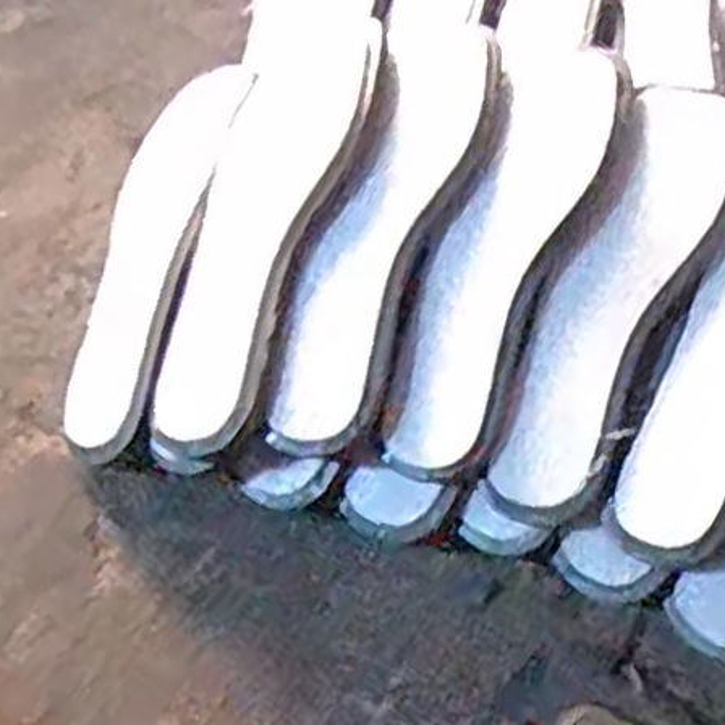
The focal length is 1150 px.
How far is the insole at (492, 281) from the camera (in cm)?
61.0
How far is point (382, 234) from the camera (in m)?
0.603
